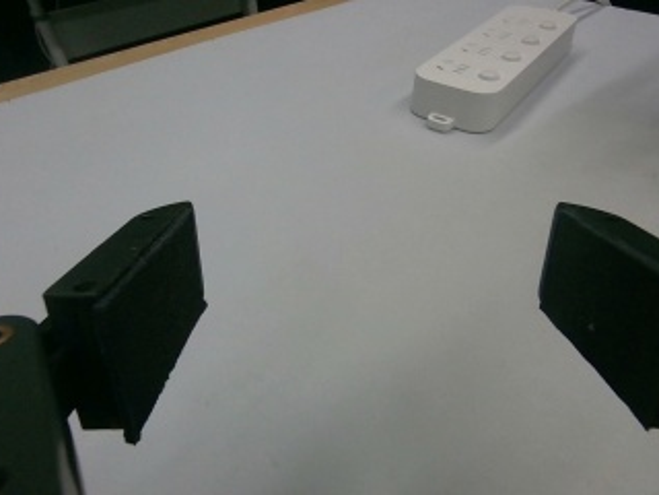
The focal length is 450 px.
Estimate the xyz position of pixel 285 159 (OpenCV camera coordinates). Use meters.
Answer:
(-0.031, -0.062, 0.315)

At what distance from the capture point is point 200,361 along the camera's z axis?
200 mm

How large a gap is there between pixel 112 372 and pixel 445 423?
0.137 metres

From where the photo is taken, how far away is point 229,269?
0.241 meters

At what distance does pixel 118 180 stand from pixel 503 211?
253mm

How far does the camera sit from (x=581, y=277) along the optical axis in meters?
0.091

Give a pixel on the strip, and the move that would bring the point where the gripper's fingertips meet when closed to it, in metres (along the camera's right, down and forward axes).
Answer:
(495, 62), offset (0.116, -0.145, 0.231)

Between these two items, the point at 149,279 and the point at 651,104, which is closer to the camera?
the point at 149,279

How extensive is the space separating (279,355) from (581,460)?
0.411ft

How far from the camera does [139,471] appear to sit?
6.57 inches

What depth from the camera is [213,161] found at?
0.317m

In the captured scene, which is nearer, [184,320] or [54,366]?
[54,366]

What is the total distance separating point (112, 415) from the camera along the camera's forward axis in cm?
7.7

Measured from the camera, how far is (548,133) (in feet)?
1.066

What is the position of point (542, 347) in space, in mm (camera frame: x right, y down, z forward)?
(95, 44, 196)

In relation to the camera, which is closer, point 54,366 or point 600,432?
point 54,366

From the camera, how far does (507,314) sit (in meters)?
0.210

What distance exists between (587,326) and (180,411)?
156mm
